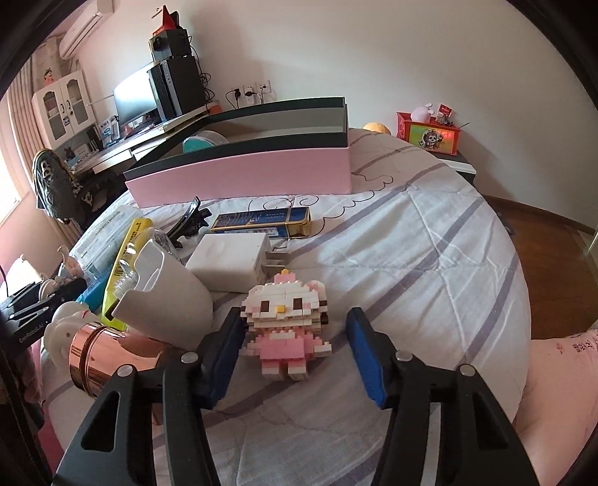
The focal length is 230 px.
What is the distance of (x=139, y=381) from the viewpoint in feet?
0.199

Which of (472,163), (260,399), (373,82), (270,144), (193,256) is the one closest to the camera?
(260,399)

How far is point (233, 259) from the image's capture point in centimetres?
14.0

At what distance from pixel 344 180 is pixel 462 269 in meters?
0.124

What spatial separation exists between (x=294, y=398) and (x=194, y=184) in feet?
0.736

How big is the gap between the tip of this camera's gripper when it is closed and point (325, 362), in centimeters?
3.3

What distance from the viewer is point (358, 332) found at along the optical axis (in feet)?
0.308

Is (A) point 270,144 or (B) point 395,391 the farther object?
(A) point 270,144

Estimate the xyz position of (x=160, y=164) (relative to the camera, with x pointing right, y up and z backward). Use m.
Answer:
(-0.151, 0.104, -0.214)

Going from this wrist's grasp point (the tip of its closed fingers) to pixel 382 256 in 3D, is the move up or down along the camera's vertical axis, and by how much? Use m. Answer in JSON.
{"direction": "up", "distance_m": 0.036}

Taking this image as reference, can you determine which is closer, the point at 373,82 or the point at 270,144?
the point at 270,144

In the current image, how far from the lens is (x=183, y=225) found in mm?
177

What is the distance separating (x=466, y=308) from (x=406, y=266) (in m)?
0.049

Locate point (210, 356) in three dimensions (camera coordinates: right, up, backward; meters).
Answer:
(-0.031, -0.037, -0.075)

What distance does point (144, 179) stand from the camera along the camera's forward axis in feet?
0.753

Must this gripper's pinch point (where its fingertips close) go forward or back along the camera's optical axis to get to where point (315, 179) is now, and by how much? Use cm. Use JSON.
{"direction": "forward", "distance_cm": 7.1}

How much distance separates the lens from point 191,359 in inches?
2.80

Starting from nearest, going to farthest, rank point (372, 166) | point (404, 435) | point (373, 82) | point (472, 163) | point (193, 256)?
point (404, 435) → point (193, 256) → point (372, 166) → point (373, 82) → point (472, 163)

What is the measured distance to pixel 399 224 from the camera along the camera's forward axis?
0.164 meters

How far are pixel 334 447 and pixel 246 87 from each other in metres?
1.550

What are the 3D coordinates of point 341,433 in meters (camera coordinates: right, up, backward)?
(0.020, -0.078, -0.078)

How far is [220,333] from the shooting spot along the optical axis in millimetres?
91

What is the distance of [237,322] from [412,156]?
27.5cm

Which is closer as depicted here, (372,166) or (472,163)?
(372,166)

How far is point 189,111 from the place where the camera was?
3.382 feet

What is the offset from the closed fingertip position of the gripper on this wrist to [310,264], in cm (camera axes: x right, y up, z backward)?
(0.9, 3.1, -2.1)
